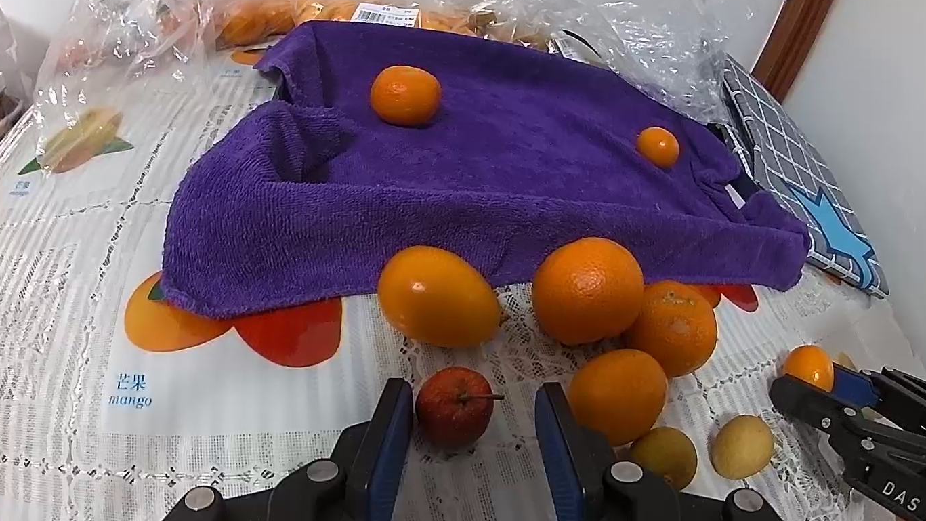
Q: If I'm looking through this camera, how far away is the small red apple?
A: 4.4 inches
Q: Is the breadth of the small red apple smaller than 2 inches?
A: yes
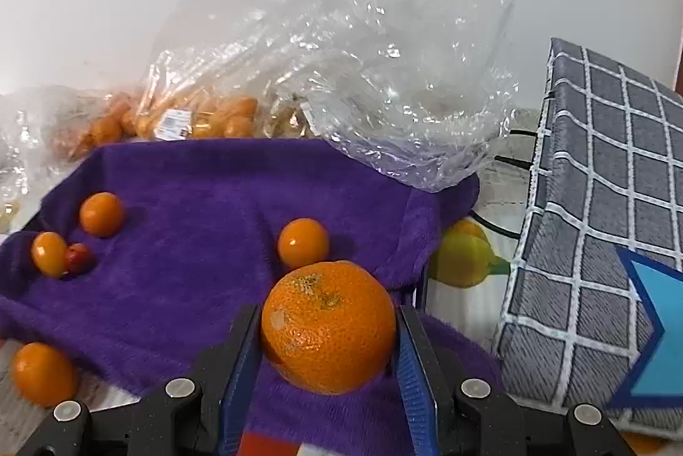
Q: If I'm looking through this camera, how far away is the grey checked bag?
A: 8.1 inches
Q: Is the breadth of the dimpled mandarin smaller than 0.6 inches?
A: no
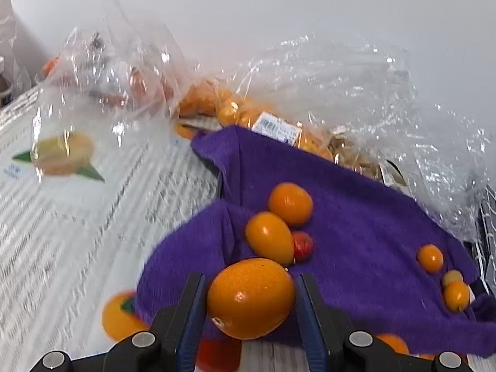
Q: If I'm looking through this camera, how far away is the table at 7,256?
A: 5.6 inches
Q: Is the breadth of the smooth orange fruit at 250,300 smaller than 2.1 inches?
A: yes
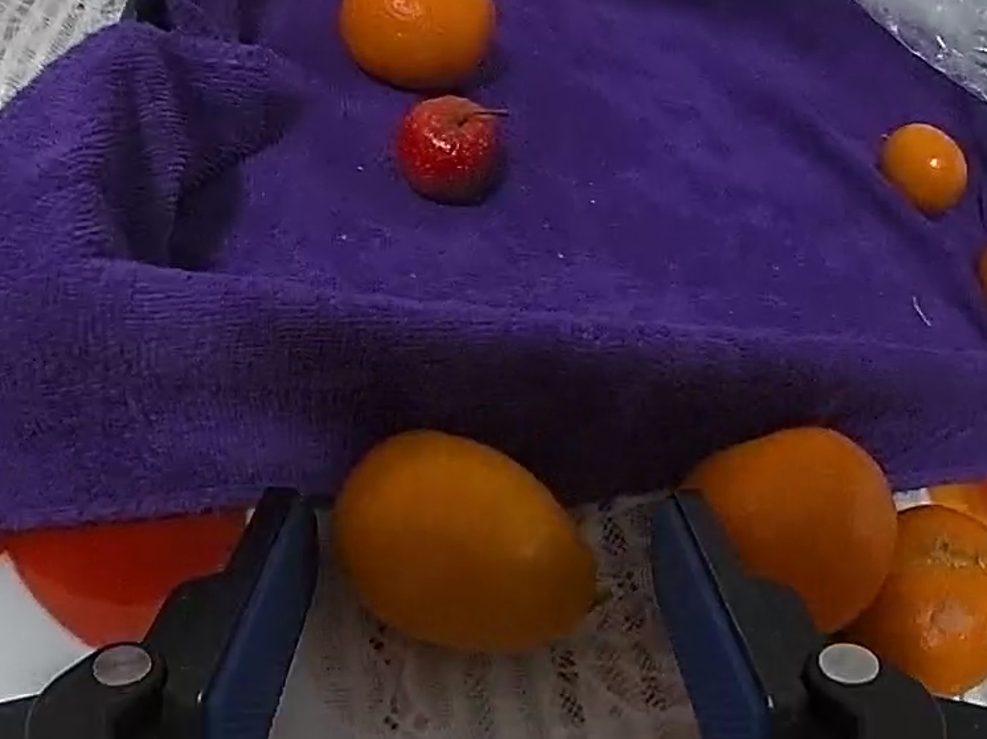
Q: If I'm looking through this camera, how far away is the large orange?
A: 4.3 inches
